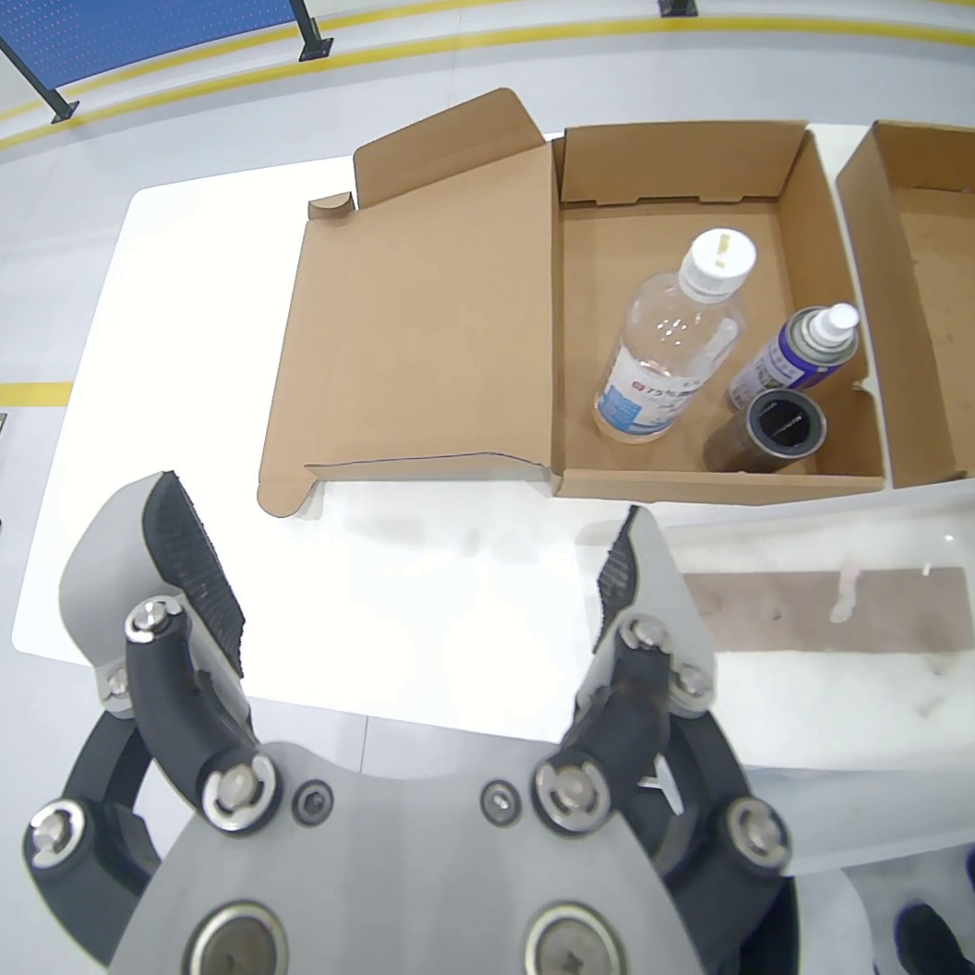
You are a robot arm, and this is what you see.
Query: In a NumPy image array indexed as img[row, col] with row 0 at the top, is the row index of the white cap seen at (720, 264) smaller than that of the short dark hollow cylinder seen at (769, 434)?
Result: yes
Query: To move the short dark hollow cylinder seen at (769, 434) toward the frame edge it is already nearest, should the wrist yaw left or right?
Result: left
